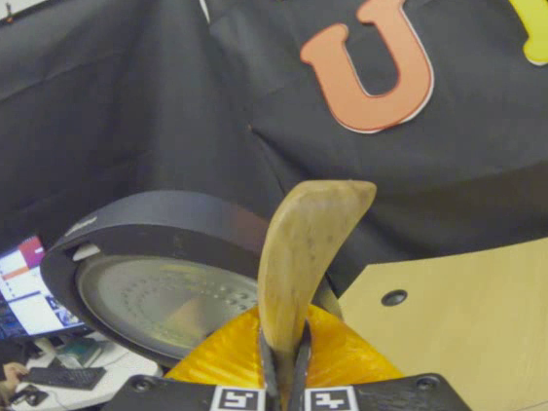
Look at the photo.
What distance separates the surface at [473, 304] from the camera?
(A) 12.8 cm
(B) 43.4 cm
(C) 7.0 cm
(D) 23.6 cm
B

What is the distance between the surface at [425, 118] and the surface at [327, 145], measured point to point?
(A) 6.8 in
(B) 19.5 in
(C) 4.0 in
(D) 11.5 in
D

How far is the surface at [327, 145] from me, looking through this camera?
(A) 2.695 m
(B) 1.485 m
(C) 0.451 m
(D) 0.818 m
D

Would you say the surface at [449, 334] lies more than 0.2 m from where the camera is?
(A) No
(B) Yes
B

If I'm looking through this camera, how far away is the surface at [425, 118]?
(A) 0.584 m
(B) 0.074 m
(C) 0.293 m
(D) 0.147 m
A

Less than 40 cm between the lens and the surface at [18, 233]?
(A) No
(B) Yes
A

